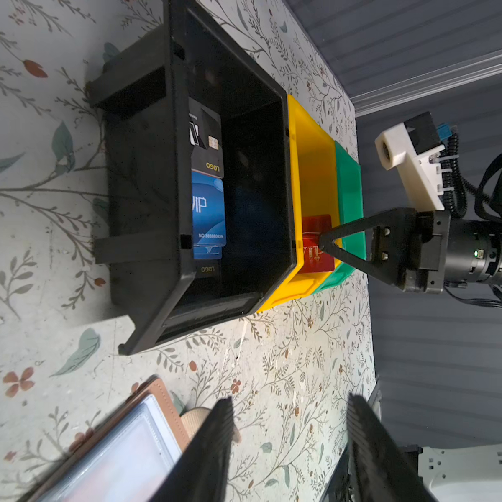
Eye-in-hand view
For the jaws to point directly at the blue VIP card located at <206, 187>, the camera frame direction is up.
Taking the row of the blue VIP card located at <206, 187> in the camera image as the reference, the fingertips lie below it.
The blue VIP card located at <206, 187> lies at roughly 0.228 m from the camera.
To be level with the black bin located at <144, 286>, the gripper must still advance 0.065 m.
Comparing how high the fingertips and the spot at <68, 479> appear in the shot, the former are higher.
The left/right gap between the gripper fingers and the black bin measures 0.077 m left.
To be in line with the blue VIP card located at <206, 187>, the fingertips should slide 0.066 m left.
